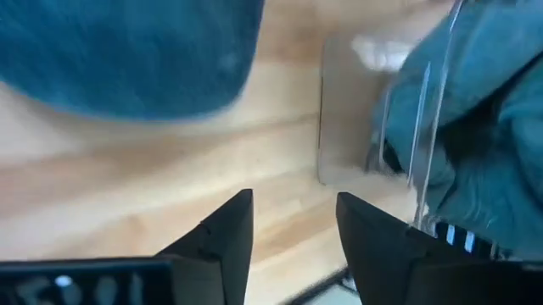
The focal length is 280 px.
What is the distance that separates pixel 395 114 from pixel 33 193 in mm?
232

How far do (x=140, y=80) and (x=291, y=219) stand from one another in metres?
0.194

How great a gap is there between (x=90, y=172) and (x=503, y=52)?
258 mm

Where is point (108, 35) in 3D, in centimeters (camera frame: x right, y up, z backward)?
(-8.8, 6.4, -14.4)

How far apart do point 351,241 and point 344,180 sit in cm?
23.0

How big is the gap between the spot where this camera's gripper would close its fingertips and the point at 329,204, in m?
0.214

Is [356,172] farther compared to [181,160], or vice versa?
[356,172]

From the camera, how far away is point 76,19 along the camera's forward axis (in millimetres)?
139

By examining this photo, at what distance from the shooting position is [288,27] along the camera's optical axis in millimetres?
218

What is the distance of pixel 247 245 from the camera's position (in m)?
0.089

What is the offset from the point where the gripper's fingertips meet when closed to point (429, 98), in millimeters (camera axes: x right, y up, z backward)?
(89, 55, -63)

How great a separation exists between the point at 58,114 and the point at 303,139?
7.28 inches

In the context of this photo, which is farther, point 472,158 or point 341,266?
point 341,266

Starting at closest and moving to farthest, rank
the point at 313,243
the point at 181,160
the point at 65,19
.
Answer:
the point at 65,19
the point at 181,160
the point at 313,243

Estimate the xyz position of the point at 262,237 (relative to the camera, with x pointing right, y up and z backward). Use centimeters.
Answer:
(-1.1, -8.1, -27.1)

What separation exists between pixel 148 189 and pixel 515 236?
0.904 feet

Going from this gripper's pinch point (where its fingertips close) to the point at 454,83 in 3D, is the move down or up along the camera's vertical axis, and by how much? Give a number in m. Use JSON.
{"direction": "up", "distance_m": 0.063}

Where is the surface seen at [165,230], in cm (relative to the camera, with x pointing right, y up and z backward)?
(-8.4, -5.8, -21.4)

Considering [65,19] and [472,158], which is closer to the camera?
[65,19]

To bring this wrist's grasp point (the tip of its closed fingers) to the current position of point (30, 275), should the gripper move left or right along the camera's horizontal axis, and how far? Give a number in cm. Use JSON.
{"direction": "left", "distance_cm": 4.2}

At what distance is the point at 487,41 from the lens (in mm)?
158

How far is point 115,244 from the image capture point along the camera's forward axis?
195 millimetres

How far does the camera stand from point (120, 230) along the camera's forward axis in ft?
0.636

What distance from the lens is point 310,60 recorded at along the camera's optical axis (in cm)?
24.0

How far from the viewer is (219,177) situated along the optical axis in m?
0.225

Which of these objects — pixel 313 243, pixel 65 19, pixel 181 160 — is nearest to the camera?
pixel 65 19

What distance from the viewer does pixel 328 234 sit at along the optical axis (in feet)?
1.077
